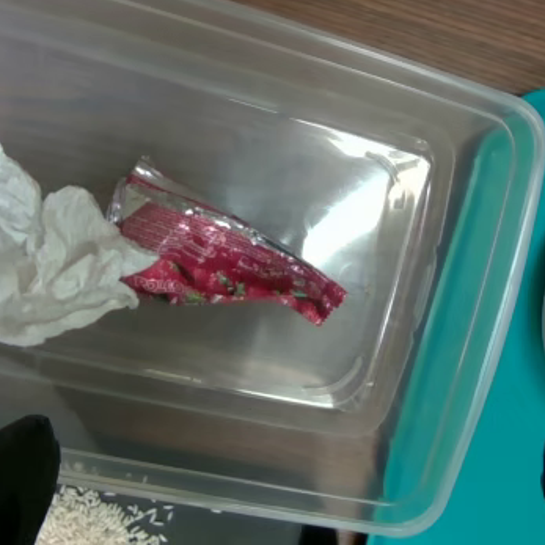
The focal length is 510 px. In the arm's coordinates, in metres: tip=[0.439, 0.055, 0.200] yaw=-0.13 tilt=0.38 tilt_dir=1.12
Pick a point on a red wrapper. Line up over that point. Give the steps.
Red wrapper: at (231, 263)
Spot straight below the gripper: (259, 298)
Error right in the picture ≈ -0.014 m
Error up in the picture ≈ 0.018 m
Picture right, in the arm's axes = (cos(yaw), sin(yaw)) = (cos(-0.13), sin(-0.13)) = (0.992, -0.130)
Picture up, in the arm's axes = (-sin(yaw), cos(yaw)) = (0.130, 0.992)
Move = error right * picture right + error up * picture up = -0.014 * (0.992, -0.130) + 0.018 * (0.130, 0.992) = (-0.012, 0.020) m
Goal = tip + move = (0.439, 0.055) + (-0.012, 0.020) = (0.427, 0.075) m
Distance to move = sqrt((-0.012)^2 + 0.020^2) = 0.023 m
Lined up to begin with (within 0.02 m)? 0.023 >= 0.02, so no
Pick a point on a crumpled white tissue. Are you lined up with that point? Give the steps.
Crumpled white tissue: at (36, 263)
Spot straight below the gripper: (259, 298)
Error right in the picture ≈ -0.107 m
Error up in the picture ≈ 0.019 m
Picture right, in the arm's axes = (cos(yaw), sin(yaw)) = (cos(-0.13), sin(-0.13)) = (0.992, -0.130)
Picture up, in the arm's axes = (-sin(yaw), cos(yaw)) = (0.130, 0.992)
Move = error right * picture right + error up * picture up = -0.107 * (0.992, -0.130) + 0.019 * (0.130, 0.992) = (-0.104, 0.033) m
Goal = tip + move = (0.439, 0.055) + (-0.104, 0.033) = (0.335, 0.088) m
Distance to move = sqrt((-0.104)^2 + 0.033^2) = 0.109 m
Lined up (within 0.02 m)? 0.109 >= 0.02, so no
